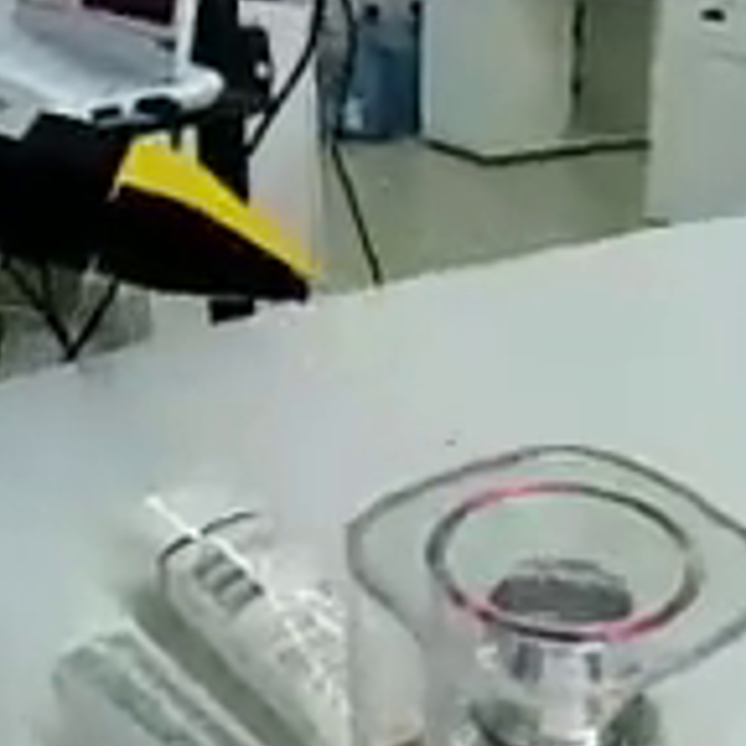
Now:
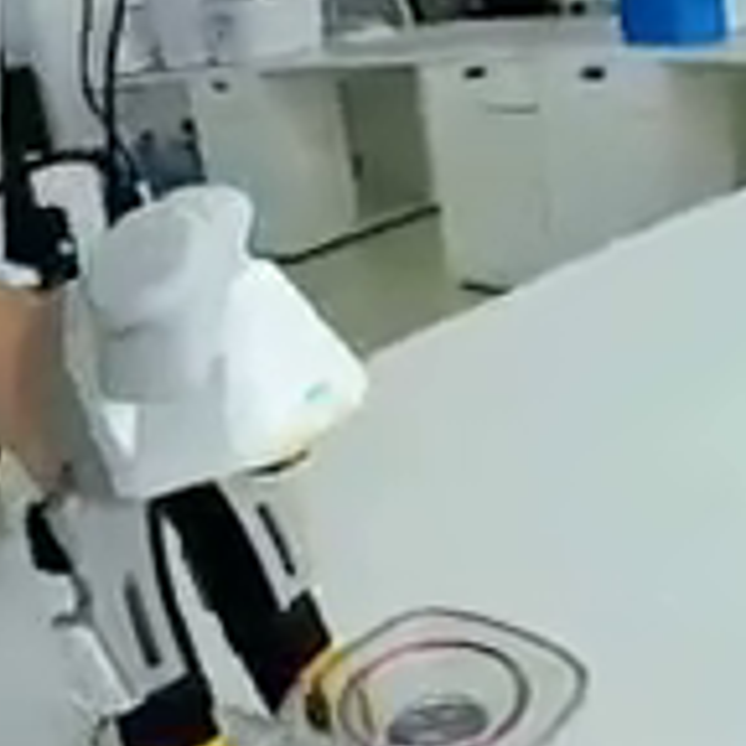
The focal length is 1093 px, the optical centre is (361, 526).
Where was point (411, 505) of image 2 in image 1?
[565, 403]
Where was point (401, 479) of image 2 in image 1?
[560, 375]
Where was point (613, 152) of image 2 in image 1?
out of view
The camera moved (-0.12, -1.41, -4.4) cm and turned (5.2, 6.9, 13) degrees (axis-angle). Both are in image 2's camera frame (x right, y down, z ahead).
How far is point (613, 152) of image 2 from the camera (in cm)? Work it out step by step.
Match in image 1: out of view, so can't triangulate
Estimated depth ≈ 268.2 cm
